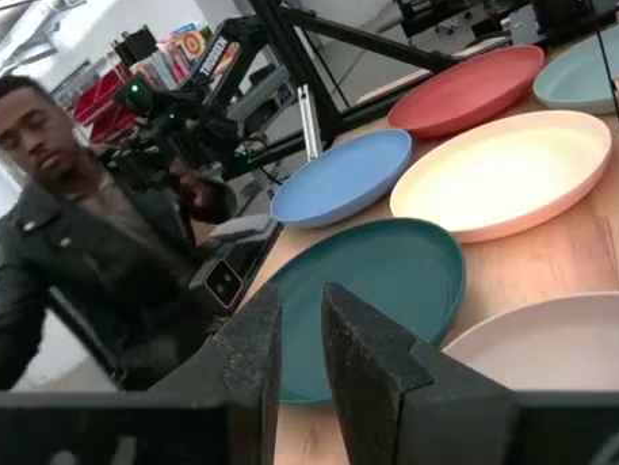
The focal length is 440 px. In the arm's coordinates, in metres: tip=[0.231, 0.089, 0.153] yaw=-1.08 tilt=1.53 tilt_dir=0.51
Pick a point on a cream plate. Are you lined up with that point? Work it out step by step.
Cream plate: pixel (512, 172)
Where the gripper would land if lowered vertically: below the image
Gap right in the image ≈ 0.157 m
Gap up in the image ≈ 0.294 m
Image right, in the arm's axes = (cos(yaw), sin(yaw)) = (cos(-1.08), sin(-1.08)) = (0.471, -0.882)
Image up, in the arm's axes = (-sin(yaw), cos(yaw)) = (0.882, 0.471)
Move = gap right × image right + gap up × image up = 0.157 × (0.471, -0.882) + 0.294 × (0.882, 0.471) = (0.333, 0.000) m
Goal = tip + move = (0.231, 0.089) + (0.333, 0.000) = (0.564, 0.089) m
Distance to move = √(0.333² + 0.000²) = 0.333 m
Lined up (within 0.02 m)? 0.333 ≥ 0.02, so no
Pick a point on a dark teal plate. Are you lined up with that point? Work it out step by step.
Dark teal plate: pixel (394, 256)
Where the gripper would land if lowered vertically: below the image
Gap right in the image ≈ 0.028 m
Gap up in the image ≈ 0.247 m
Image right, in the arm's axes = (cos(yaw), sin(yaw)) = (cos(-1.08), sin(-1.08)) = (0.471, -0.882)
Image up, in the arm's axes = (-sin(yaw), cos(yaw)) = (0.882, 0.471)
Move = gap right × image right + gap up × image up = 0.028 × (0.471, -0.882) + 0.247 × (0.882, 0.471) = (0.231, 0.092) m
Goal = tip + move = (0.231, 0.089) + (0.231, 0.092) = (0.462, 0.181) m
Distance to move = √(0.231² + 0.092²) = 0.249 m
Lined up (within 0.02 m)? 0.249 ≥ 0.02, so no
